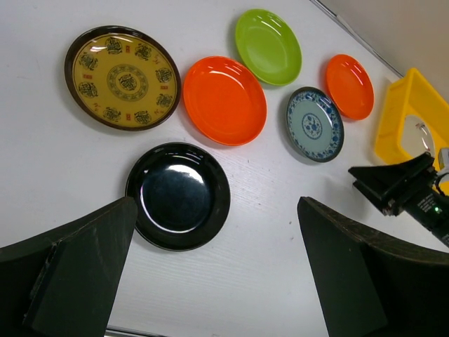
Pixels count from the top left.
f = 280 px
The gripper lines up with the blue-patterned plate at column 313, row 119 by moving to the right.
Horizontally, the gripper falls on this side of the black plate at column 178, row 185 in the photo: right
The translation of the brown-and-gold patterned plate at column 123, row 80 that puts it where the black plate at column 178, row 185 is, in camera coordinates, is 74 millimeters to the right, 146 millimeters down and 14 millimeters forward.
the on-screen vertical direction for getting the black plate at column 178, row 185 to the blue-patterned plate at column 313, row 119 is up
